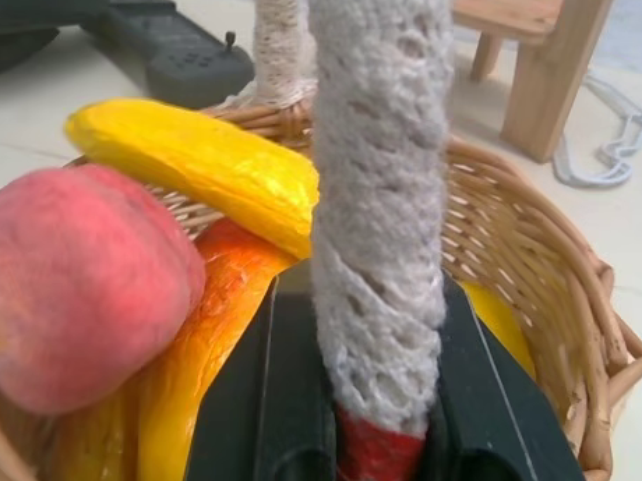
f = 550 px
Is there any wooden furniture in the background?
Yes, part of a wooden piece.
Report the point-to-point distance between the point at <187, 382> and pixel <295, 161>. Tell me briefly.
roughly 9.1 centimetres
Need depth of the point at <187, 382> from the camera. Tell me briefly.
Around 16.3 centimetres.
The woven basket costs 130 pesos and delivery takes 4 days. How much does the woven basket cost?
The woven basket costs 130 pesos.
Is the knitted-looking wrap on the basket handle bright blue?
No, it's mostly white.
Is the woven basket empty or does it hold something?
The basket is holding several fruit-like items.
